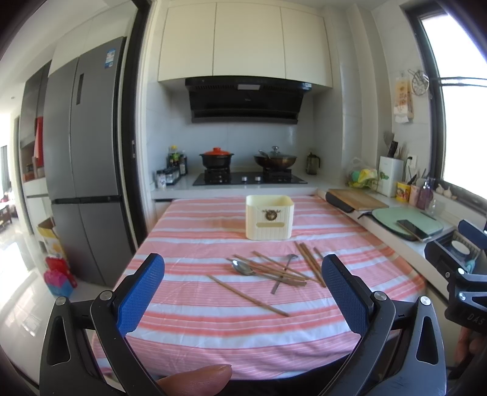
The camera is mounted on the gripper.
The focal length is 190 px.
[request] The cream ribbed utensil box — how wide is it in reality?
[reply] ~159 millimetres
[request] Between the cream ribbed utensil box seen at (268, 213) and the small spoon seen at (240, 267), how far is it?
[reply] ~207 millimetres
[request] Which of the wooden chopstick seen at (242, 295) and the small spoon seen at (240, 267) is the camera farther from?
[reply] the small spoon
